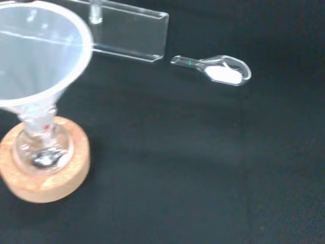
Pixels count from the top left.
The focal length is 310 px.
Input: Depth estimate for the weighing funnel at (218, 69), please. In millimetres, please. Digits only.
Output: 433
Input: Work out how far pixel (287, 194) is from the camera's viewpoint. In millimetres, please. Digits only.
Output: 346
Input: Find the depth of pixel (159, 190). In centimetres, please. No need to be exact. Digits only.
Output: 32
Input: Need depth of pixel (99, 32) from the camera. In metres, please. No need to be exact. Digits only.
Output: 0.43
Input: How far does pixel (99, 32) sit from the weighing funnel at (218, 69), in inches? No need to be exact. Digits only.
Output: 7
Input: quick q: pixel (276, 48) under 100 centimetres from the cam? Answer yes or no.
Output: Yes.
